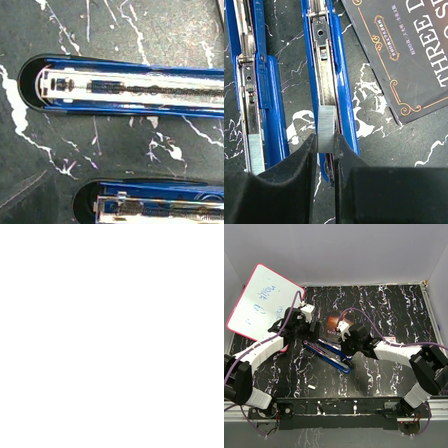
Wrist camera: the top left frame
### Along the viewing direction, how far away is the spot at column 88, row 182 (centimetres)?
That's 24.2 centimetres.

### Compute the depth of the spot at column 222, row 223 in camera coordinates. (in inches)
Approximately 8.5 inches.

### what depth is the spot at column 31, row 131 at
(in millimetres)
The spot at column 31, row 131 sits about 245 millimetres away.

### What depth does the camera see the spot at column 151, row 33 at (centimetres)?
Close to 23.9 centimetres.

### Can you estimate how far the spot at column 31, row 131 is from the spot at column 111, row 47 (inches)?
Best guess: 2.3 inches.

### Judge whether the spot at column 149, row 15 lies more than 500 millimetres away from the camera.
No.

